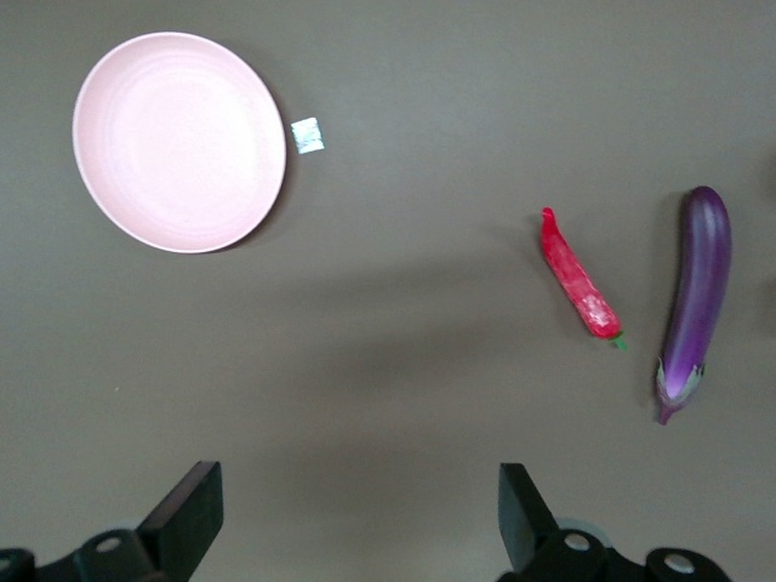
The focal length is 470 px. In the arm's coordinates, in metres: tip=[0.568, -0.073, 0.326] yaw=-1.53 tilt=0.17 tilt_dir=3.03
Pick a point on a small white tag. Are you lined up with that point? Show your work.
Small white tag: at (308, 135)
Spot straight below the gripper: (389, 275)
Error right in the image ≈ -0.075 m
Error up in the image ≈ 0.140 m
Image right, in the arm's axes = (cos(yaw), sin(yaw)) = (cos(-1.53), sin(-1.53)) = (0.041, -0.999)
Image up, in the arm's axes = (-sin(yaw), cos(yaw)) = (0.999, 0.041)
Move = error right · image right + error up · image up = -0.075 · (0.041, -0.999) + 0.140 · (0.999, 0.041) = (0.137, 0.081) m
Goal = tip + move = (0.568, -0.073) + (0.137, 0.081) = (0.705, 0.008) m
Length of the move = √(0.137² + 0.081²) = 0.159 m
Lined up (within 0.02 m)? 0.159 ≥ 0.02, so no
